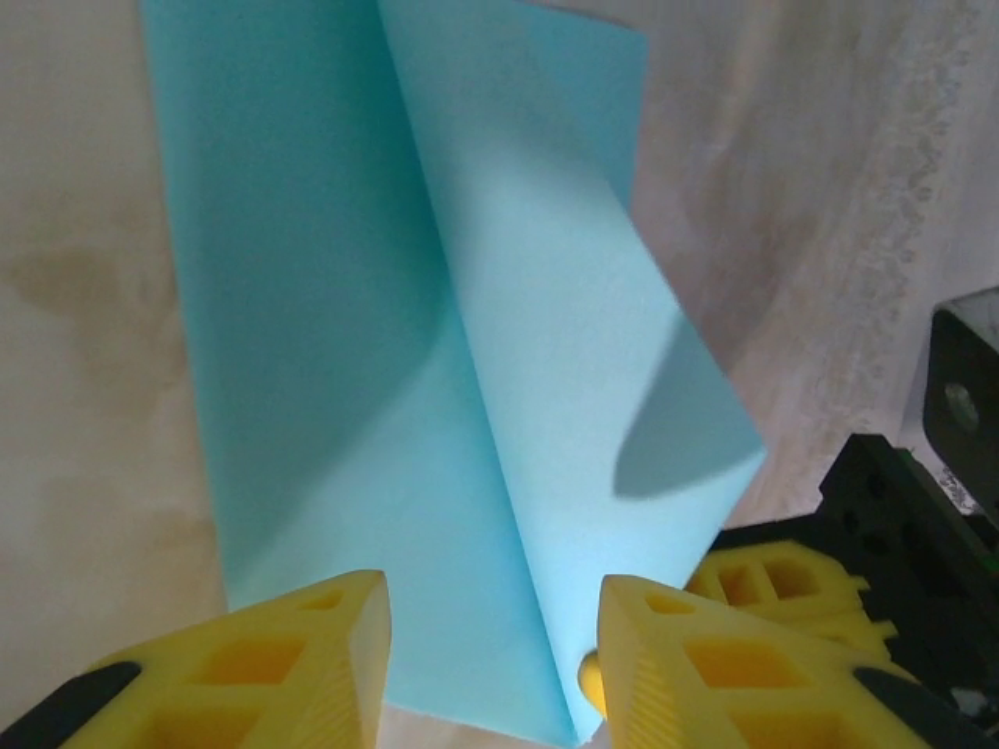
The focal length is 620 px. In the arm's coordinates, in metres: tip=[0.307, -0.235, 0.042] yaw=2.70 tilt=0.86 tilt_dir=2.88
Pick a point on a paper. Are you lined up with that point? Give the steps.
Paper: at (462, 397)
Spot straight below the gripper: (382, 538)
Offset right in the image ≈ 0.020 m
Offset up in the image ≈ 0.021 m
Image right, in the arm's axes = (cos(yaw), sin(yaw)) = (cos(2.70), sin(2.70)) = (-0.904, 0.427)
Image up, in the arm's axes = (-sin(yaw), cos(yaw)) = (-0.427, -0.904)
Move = offset right * image right + offset up * image up = 0.020 * (-0.904, 0.427) + 0.021 * (-0.427, -0.904) = (-0.027, -0.010) m
New position = tip + move = (0.307, -0.235) + (-0.027, -0.010) = (0.280, -0.245) m
Length of the move = sqrt((-0.027)^2 + (-0.010)^2) = 0.029 m
Lined up (within 0.02 m)? 0.029 >= 0.02, so no
